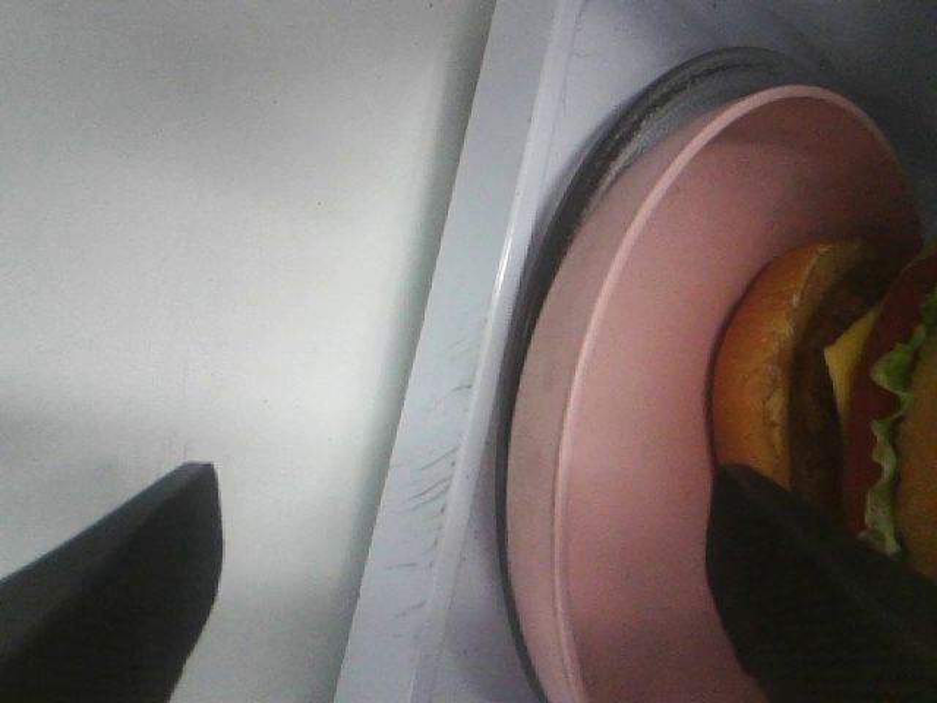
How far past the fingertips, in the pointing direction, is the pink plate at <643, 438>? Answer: 9.0 centimeters
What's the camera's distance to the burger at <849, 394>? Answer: 19.4 centimeters
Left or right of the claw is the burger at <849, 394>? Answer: Right
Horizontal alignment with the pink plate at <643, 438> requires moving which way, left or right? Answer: Right
